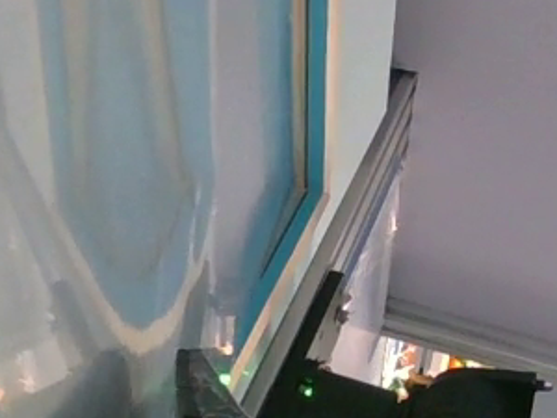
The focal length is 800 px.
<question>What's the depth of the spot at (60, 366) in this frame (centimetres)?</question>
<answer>Close to 22.4 centimetres.</answer>
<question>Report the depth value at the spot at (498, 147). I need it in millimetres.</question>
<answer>Roughly 722 millimetres.</answer>
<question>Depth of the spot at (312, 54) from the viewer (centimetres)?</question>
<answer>That's 37.8 centimetres.</answer>
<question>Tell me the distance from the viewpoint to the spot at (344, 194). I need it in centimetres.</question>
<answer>The spot at (344, 194) sits about 57.5 centimetres away.</answer>
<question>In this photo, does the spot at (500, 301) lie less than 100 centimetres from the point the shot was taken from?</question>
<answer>Yes.</answer>
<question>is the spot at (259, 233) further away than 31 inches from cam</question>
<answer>No.</answer>
